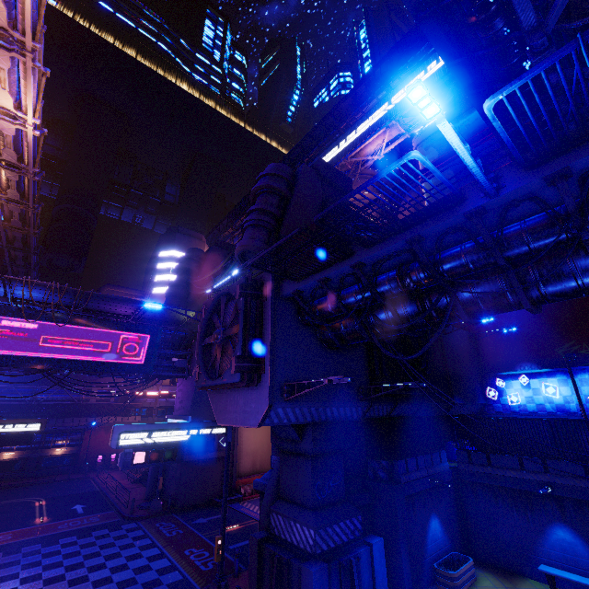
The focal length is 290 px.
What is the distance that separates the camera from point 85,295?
859 inches

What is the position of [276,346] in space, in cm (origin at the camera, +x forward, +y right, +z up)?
(1131, -69, -200)

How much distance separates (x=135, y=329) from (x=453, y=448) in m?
26.5

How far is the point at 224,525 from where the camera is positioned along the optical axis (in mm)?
13430

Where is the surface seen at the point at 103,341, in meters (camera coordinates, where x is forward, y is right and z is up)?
(24.69, -16.01, -3.97)

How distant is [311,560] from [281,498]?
2.82 meters

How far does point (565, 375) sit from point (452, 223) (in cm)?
1958

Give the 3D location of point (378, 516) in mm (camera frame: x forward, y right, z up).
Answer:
(13977, 3996, -10548)

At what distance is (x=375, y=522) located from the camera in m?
14.1

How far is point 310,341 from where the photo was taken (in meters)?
12.5

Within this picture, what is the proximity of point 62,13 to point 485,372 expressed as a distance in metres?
95.4

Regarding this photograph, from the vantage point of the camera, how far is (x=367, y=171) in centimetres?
4525

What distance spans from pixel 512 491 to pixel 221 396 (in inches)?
617

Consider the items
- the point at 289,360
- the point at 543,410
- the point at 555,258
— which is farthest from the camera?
the point at 543,410

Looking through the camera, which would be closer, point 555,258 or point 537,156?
point 537,156

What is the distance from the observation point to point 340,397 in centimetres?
1275

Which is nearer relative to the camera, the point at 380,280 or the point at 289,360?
the point at 380,280

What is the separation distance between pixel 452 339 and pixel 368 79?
3421cm

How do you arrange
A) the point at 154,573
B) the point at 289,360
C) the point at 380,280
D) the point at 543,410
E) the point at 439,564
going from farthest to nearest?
the point at 543,410 → the point at 154,573 → the point at 439,564 → the point at 289,360 → the point at 380,280

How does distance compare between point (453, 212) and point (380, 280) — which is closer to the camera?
point (453, 212)

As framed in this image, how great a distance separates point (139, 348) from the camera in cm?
2634

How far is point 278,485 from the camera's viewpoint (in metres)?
14.5

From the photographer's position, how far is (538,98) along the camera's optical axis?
466 centimetres
